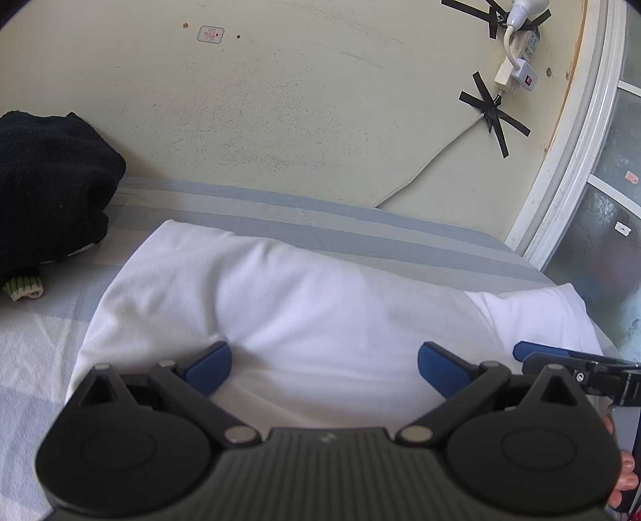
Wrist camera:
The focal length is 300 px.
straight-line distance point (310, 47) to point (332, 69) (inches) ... 1.8
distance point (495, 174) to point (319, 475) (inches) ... 25.3
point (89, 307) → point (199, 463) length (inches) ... 6.3
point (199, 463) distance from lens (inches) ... 1.9
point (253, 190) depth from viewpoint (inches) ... 15.6
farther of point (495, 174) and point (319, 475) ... point (495, 174)
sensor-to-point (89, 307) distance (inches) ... 5.7
